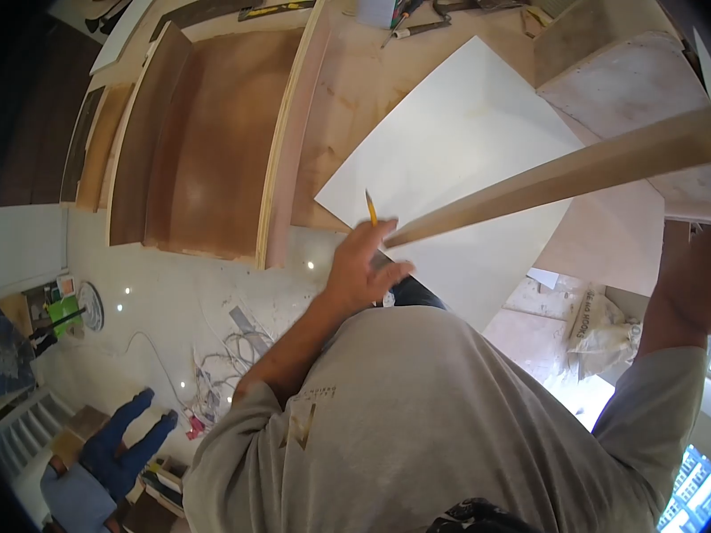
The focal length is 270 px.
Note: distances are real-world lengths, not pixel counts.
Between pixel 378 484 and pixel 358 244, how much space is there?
0.937 feet

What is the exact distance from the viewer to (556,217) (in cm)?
56.4

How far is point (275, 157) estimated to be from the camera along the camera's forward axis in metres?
0.410

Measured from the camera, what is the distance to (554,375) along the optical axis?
4.988ft

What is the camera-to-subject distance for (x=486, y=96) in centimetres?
53.3

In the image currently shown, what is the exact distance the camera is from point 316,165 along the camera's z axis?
563 millimetres

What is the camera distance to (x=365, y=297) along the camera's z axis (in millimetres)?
356

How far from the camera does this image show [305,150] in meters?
0.553

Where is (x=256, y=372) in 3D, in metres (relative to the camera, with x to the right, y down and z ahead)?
(-0.140, 0.147, 0.345)

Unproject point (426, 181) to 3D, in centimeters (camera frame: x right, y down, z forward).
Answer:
(15.2, -18.5, 56.2)

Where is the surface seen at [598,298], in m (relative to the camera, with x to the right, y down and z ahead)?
(1.730, 0.215, 1.362)

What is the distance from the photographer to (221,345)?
55.43 inches

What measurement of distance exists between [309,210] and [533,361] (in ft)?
5.582

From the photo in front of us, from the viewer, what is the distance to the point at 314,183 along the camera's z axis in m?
0.570
